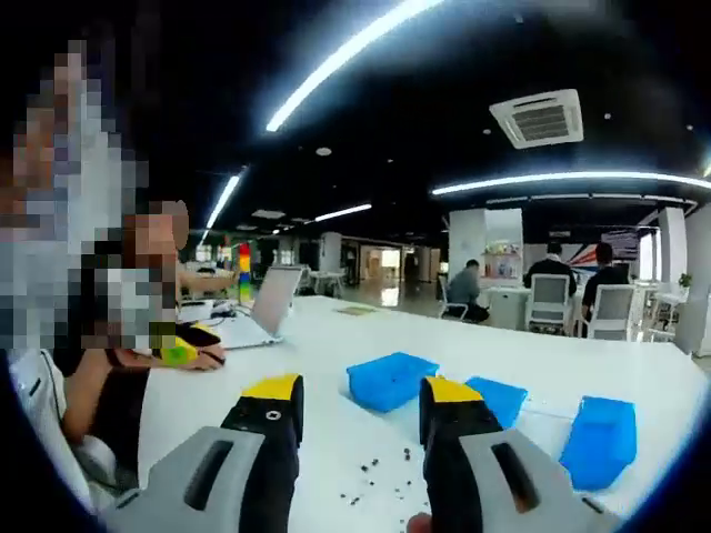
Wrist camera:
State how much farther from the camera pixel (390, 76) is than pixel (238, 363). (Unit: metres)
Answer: roughly 1.09 m
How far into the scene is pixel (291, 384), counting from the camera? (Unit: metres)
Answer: roughly 0.09 m
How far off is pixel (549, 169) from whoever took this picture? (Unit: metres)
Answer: roughly 2.50 m
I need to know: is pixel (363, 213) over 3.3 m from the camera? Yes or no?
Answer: yes
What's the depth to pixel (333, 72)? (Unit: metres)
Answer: roughly 1.46 m
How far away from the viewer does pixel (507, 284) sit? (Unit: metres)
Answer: roughly 3.29 m
